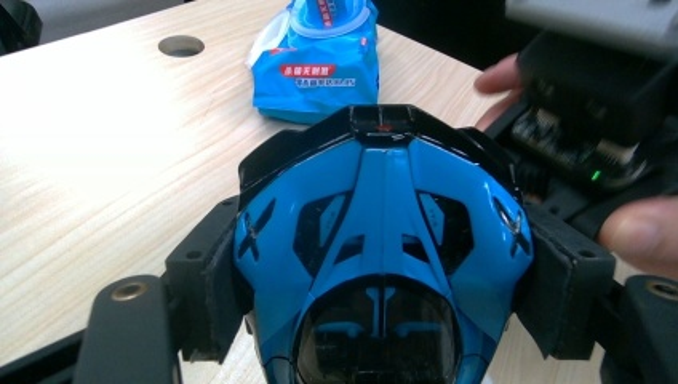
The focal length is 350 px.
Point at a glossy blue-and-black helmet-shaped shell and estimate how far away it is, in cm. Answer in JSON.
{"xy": [382, 239], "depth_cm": 6.7}
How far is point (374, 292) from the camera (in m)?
0.068
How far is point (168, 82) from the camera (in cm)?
34.9
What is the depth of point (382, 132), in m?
0.066
